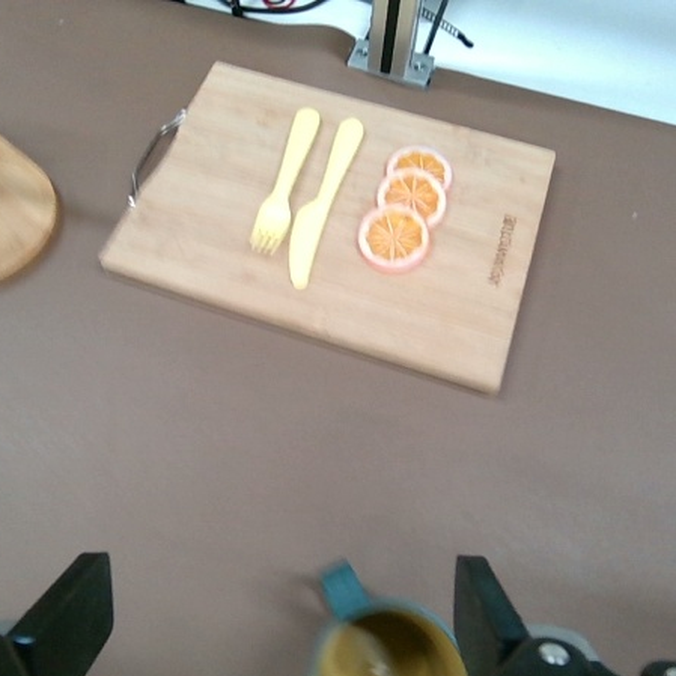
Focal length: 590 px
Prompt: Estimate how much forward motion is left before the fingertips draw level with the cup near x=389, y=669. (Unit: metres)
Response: about 0.163 metres

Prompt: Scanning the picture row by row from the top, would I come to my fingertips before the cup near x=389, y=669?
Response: yes

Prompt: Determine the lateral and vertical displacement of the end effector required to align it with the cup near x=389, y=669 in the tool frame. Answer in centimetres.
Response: 5.1 centimetres right and 12.8 centimetres down

